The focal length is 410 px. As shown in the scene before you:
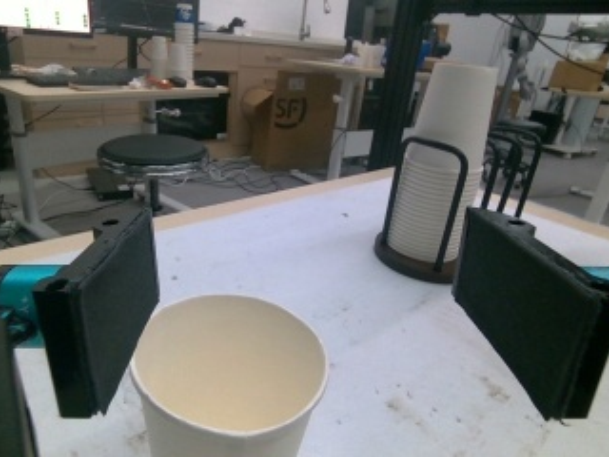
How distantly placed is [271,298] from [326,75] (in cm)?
256.5

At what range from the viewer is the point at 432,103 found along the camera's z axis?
382 mm

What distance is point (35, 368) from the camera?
240 millimetres

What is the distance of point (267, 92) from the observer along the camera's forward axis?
2661 mm

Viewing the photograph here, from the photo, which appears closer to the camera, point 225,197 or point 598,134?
point 225,197

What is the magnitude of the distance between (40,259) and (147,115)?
5.516ft

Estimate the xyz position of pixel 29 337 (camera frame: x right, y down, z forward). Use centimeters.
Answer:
(-4.8, 1.9, 6.8)

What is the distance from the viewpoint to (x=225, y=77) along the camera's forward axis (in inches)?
107.53

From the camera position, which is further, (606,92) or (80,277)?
(606,92)

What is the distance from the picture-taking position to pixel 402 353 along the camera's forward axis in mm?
305

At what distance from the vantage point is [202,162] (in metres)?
1.173

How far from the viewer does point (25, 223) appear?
1562 millimetres

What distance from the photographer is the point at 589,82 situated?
7.649ft

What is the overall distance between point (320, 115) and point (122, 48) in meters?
1.283

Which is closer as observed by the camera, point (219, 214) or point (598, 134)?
point (219, 214)

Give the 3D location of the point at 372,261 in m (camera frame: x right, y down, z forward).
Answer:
(0.068, 0.034, 0.430)

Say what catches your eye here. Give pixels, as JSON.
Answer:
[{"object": "cup", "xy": [231, 387]}]

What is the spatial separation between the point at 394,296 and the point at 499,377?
106mm
